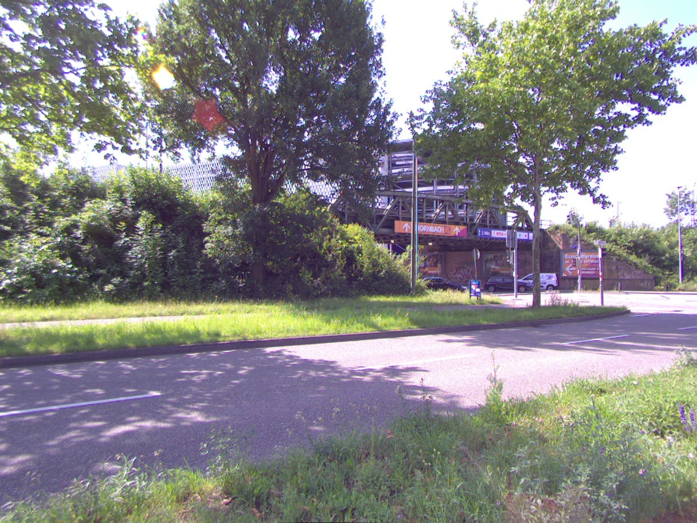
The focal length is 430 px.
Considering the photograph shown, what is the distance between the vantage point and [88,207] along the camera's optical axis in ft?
69.2

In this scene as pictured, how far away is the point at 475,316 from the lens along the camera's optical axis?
14.2 m

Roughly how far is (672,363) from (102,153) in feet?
38.5

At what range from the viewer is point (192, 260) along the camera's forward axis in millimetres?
22044

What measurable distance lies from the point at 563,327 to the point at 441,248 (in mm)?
41093

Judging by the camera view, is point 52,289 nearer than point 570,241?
Yes

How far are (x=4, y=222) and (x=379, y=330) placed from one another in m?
19.5

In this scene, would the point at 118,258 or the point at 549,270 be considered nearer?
the point at 118,258

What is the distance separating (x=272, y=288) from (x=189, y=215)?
306 inches

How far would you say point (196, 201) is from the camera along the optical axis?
81.4 ft

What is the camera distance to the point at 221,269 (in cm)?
2203

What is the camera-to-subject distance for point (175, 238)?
21934 millimetres

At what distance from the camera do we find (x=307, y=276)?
24.3 m

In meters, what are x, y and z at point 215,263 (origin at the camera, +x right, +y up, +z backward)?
(-7.41, -0.10, -23.52)

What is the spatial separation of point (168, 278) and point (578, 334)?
56.6 feet

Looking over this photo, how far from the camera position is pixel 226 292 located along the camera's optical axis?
2100 centimetres

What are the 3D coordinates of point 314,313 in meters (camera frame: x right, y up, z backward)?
(-1.07, -1.54, -13.26)

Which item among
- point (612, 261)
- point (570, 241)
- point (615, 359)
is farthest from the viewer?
point (612, 261)

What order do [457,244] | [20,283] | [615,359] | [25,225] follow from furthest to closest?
[457,244], [25,225], [20,283], [615,359]

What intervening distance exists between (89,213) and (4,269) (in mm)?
4360

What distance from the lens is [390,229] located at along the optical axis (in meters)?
38.7

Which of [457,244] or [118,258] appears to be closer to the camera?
[118,258]

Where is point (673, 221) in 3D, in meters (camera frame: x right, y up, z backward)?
(40.63, 4.78, -55.65)
